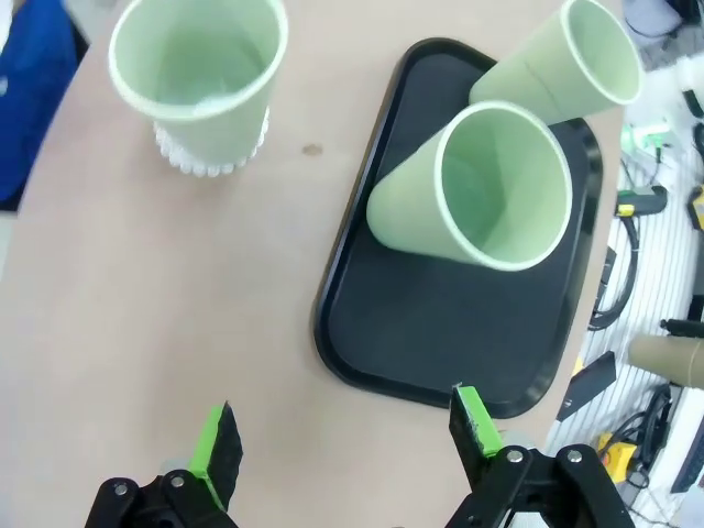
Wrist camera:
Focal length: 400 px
What's the camera's distance to pixel (495,97)?
12.2 in

From pixel (568,98), how far is pixel (396,46)?
6.9 in

how far away is pixel (177,174) from the camera in this shot
11.7 in

